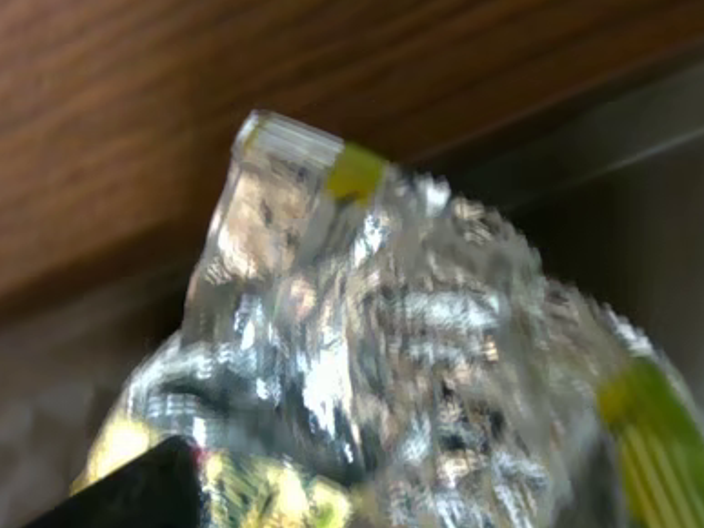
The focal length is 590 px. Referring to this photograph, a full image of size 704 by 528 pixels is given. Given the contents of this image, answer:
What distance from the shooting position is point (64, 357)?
5.68 inches

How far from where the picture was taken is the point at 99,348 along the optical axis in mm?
141

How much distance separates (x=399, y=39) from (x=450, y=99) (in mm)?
16

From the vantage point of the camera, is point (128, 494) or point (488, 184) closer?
point (128, 494)

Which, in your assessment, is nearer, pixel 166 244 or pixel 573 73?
pixel 573 73

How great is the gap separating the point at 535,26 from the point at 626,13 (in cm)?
1.7

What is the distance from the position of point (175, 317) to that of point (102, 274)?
0.068 feet

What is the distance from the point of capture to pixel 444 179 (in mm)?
117

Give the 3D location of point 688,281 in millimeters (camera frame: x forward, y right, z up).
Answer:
(107, 66, -3)

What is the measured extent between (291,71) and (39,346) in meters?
0.085

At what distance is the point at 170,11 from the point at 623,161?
0.098m

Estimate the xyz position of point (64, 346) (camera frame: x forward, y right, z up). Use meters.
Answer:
(0.144, -0.064, -0.019)

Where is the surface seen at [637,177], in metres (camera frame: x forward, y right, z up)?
(0.107, 0.055, 0.017)

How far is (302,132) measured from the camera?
4.09 inches

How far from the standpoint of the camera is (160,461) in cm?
8.9

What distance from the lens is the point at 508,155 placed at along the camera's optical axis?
113mm

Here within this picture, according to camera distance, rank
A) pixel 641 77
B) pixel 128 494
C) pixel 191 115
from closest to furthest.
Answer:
1. pixel 128 494
2. pixel 641 77
3. pixel 191 115

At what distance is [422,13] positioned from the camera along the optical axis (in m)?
0.115

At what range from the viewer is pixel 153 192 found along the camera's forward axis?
0.445 ft

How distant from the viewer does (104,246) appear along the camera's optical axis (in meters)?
0.141

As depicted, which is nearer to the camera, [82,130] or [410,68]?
[410,68]

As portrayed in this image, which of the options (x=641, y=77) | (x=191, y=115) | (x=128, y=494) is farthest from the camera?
(x=191, y=115)
